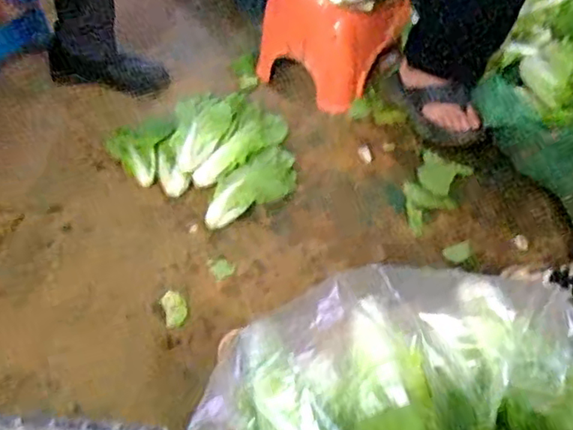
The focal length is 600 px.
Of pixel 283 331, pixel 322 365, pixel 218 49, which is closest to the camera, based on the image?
pixel 322 365

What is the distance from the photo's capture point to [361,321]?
0.52 meters

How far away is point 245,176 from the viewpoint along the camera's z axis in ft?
3.63

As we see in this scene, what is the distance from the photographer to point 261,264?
3.402ft

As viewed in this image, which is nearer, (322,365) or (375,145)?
(322,365)

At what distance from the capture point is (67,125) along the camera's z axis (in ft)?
4.38

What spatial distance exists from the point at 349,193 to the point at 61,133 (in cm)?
66.6

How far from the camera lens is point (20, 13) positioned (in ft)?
4.28

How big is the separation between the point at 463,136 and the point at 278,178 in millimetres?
376

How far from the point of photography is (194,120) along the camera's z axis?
1.19 metres

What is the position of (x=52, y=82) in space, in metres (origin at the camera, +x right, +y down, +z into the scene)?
(-0.517, -0.294, 1.333)

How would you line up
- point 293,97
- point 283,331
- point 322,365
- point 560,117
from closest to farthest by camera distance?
point 322,365, point 283,331, point 560,117, point 293,97

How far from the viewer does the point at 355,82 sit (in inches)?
50.21

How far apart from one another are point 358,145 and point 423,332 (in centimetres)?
75.2

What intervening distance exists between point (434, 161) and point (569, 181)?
242mm

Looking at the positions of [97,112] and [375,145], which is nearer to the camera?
[375,145]

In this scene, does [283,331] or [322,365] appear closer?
[322,365]

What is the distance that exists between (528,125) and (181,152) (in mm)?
633

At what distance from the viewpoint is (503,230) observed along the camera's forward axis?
1.05m

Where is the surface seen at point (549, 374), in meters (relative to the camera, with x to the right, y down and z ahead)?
(0.216, 0.131, 0.488)

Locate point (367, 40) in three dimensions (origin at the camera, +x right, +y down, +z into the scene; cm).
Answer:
(16.7, -35.8, 123.0)

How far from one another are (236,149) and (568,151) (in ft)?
1.95

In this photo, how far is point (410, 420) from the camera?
19.71 inches
